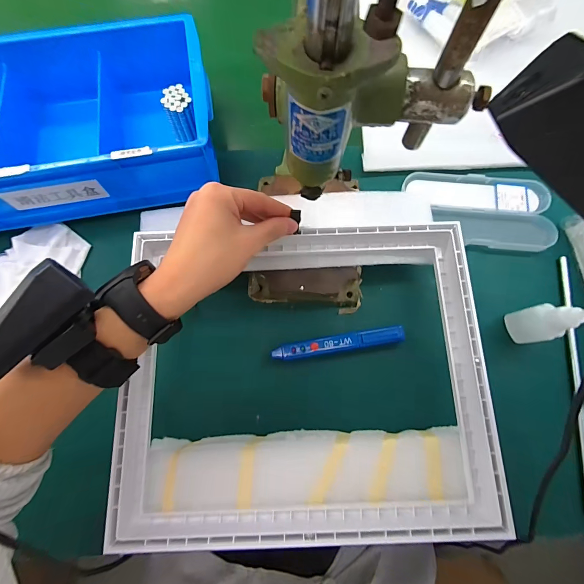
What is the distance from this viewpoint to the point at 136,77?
40.8 cm

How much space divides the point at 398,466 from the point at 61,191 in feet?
1.43

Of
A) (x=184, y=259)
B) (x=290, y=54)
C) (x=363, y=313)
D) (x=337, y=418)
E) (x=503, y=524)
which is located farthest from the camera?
(x=363, y=313)

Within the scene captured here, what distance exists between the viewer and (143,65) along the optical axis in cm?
40.4

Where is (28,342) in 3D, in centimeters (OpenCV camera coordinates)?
(-15.3, 2.9, 18.5)

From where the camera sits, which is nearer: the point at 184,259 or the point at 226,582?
the point at 184,259

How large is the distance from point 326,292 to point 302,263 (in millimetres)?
40

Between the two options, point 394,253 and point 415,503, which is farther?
point 394,253

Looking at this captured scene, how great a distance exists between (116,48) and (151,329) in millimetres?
372

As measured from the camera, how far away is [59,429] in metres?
0.23

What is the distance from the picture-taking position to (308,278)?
1.115 ft

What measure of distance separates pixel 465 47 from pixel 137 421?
1.183 feet

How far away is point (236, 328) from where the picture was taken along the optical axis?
1.187 ft

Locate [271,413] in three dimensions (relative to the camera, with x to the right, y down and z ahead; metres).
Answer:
(-0.021, 0.129, 0.340)

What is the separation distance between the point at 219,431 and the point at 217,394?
38 millimetres

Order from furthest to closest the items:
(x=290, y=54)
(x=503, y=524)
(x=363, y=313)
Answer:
(x=363, y=313) → (x=503, y=524) → (x=290, y=54)

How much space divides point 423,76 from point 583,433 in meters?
0.38

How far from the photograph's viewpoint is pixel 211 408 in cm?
34.1

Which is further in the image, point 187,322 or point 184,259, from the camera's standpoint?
point 187,322

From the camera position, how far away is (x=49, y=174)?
31.4 centimetres

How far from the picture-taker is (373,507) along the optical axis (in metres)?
0.28

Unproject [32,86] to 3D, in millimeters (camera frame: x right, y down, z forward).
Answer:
(-323, -255, 397)

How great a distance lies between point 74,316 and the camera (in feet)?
0.65
